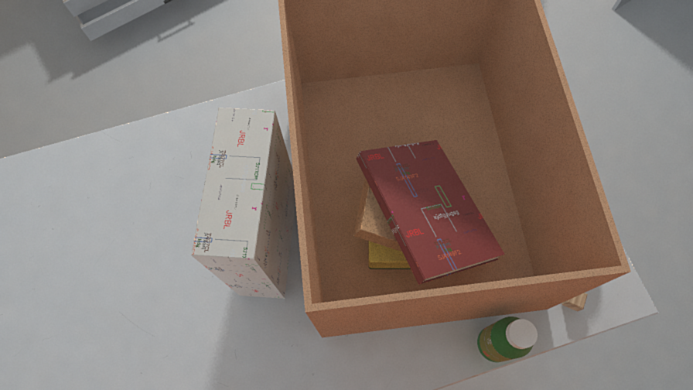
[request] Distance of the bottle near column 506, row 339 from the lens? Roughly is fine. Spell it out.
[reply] Fifty-five centimetres
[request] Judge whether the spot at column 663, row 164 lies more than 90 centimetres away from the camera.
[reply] Yes
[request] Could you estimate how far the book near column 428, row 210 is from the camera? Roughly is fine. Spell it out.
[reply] Sixty-two centimetres
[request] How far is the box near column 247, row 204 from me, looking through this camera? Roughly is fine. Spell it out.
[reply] Fifty centimetres
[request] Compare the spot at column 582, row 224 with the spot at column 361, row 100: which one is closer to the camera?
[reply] The spot at column 582, row 224
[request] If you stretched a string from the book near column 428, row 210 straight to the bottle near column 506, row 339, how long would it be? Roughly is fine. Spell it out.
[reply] Seventeen centimetres
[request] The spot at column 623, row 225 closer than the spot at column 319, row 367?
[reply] No
